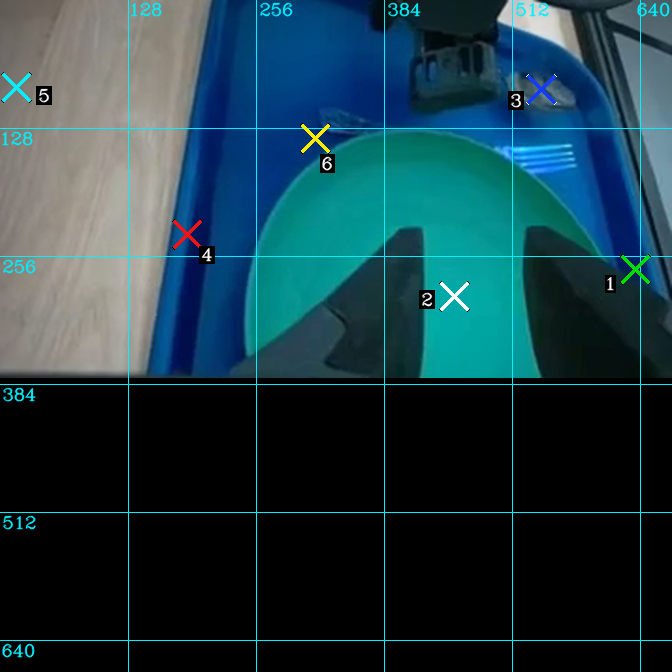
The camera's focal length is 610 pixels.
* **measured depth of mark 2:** 39 cm.
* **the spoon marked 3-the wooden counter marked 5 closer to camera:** The wooden counter.
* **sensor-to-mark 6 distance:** 41 cm.
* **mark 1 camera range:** 45 cm.
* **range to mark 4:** 33 cm.
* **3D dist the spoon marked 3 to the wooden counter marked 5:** 38 cm.
